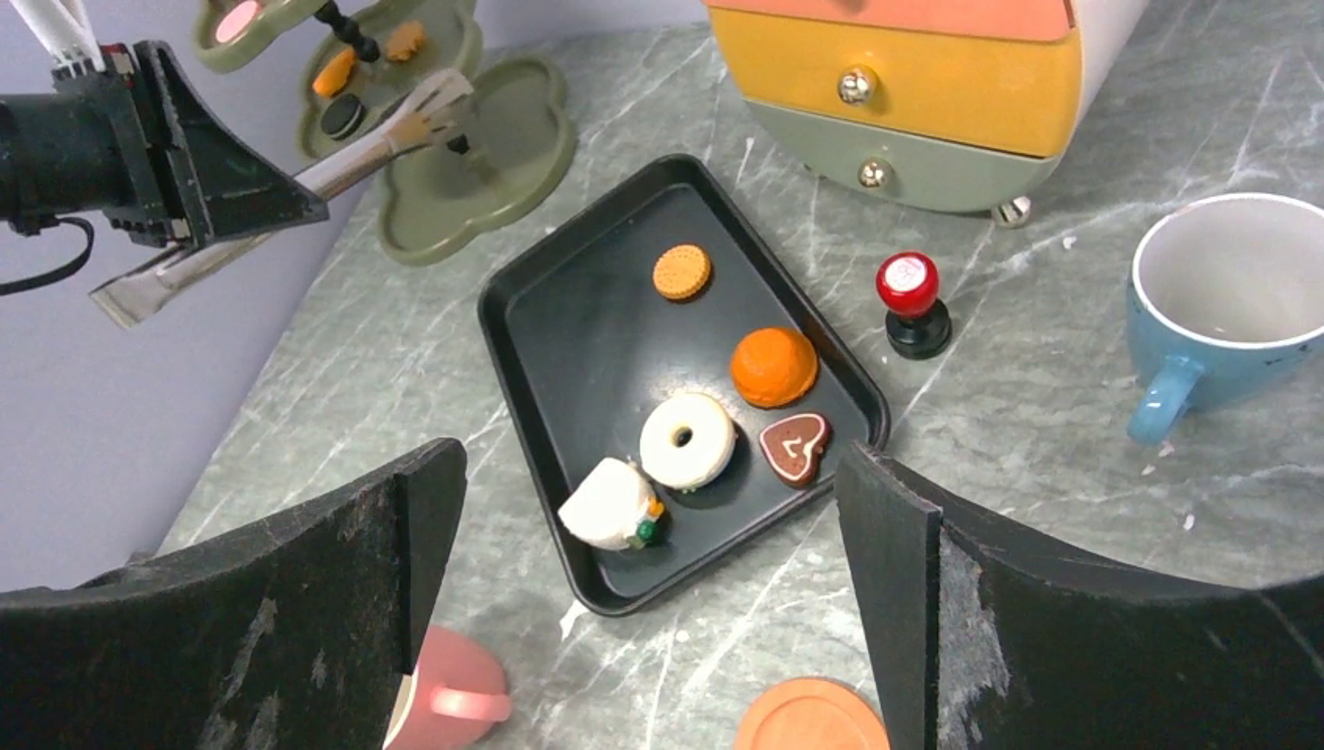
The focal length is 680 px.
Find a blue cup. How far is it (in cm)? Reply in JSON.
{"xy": [1224, 288], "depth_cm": 34.6}
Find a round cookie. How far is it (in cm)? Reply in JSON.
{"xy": [683, 269], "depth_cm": 55.1}
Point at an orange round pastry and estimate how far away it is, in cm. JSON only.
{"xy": [775, 360], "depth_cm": 46.7}
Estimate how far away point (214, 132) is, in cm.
35.7
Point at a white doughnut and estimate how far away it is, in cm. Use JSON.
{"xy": [683, 461], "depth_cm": 45.7}
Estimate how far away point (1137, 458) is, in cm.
37.3
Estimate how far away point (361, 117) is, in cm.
63.5
